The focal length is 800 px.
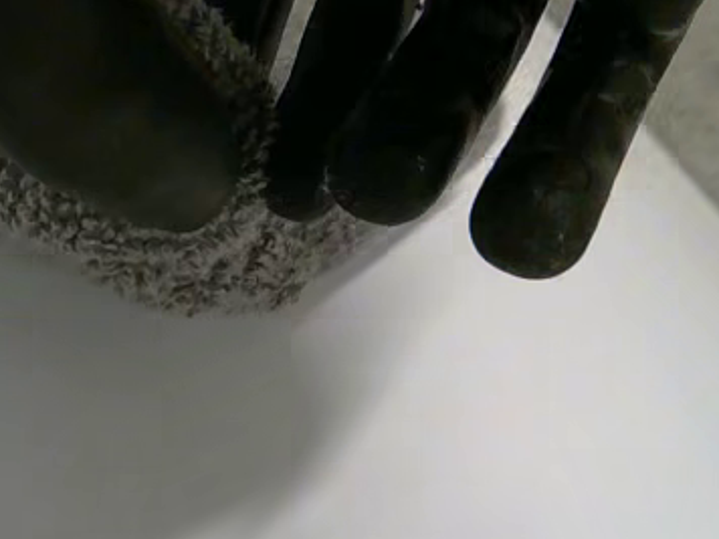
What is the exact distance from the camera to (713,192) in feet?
2.002

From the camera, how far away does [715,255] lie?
529 millimetres

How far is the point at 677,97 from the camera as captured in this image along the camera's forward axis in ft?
1.997

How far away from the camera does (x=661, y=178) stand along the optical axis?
56.0 centimetres

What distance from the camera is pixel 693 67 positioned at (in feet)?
1.966

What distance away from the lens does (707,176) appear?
24.05 inches

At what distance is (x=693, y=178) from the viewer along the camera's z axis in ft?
2.009
